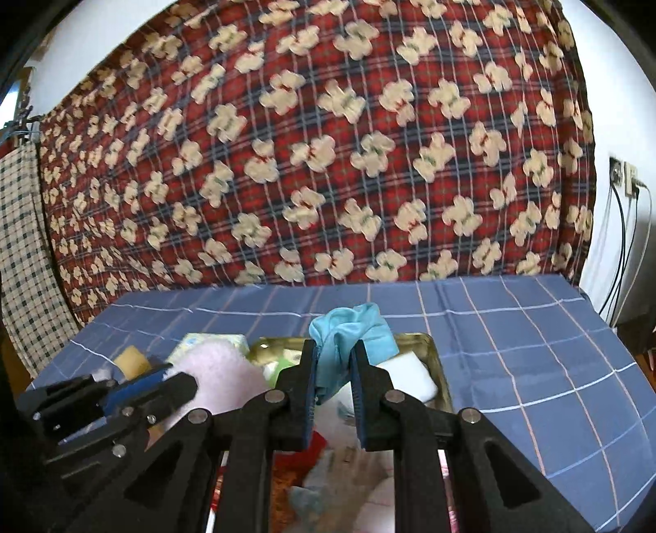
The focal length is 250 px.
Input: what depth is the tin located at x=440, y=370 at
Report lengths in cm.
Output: 20.0
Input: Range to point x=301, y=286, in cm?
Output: 50.4
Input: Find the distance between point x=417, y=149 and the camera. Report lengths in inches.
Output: 13.9
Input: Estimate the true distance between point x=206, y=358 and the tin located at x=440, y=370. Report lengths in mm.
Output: 188
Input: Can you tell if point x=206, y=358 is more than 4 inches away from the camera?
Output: Yes
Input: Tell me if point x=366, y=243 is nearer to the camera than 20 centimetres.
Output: No
